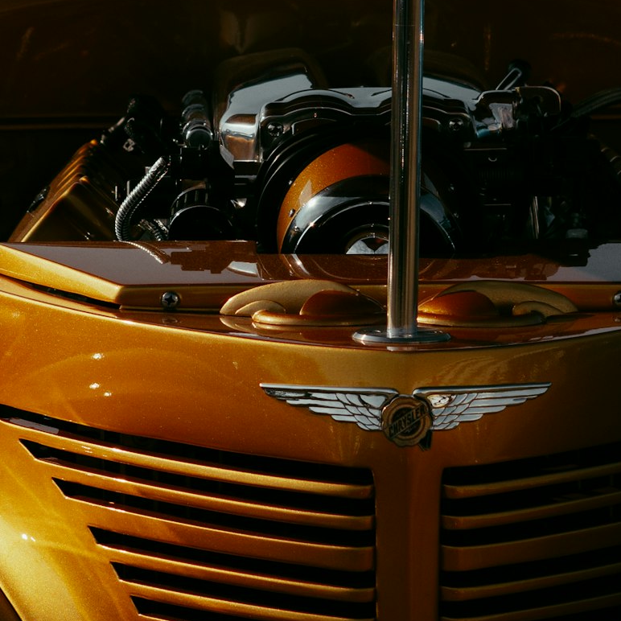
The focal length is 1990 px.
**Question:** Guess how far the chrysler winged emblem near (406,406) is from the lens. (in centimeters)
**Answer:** around 134.7 centimeters

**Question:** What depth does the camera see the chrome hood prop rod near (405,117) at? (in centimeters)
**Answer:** around 135.3 centimeters

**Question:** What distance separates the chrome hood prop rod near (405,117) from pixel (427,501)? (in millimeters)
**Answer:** around 261 millimeters

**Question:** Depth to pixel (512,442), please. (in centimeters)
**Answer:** around 136.8 centimeters

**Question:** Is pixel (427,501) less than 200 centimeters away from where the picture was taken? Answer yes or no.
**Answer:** yes

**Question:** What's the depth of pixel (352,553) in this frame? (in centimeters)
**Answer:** around 136.4 centimeters

